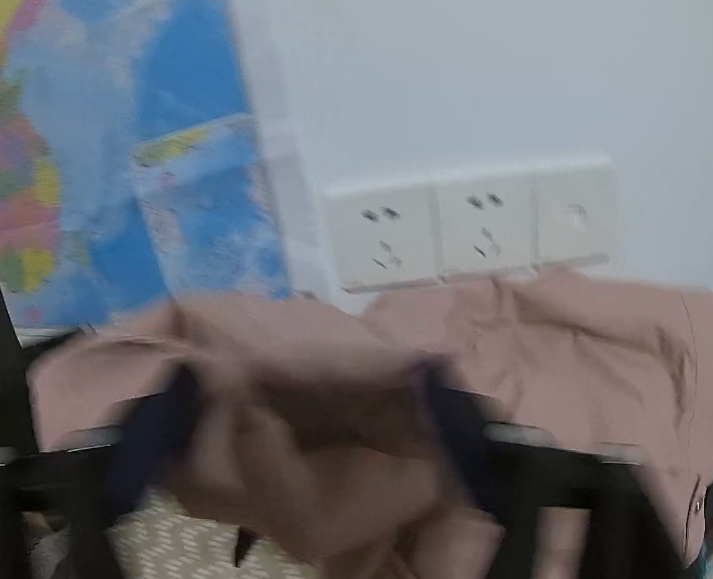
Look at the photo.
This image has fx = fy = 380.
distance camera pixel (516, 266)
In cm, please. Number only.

27.9

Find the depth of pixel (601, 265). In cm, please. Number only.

27.6

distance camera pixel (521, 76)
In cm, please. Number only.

22.6

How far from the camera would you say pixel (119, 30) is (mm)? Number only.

226

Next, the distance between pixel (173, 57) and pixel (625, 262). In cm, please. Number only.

41.1

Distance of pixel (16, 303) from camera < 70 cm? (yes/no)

Yes

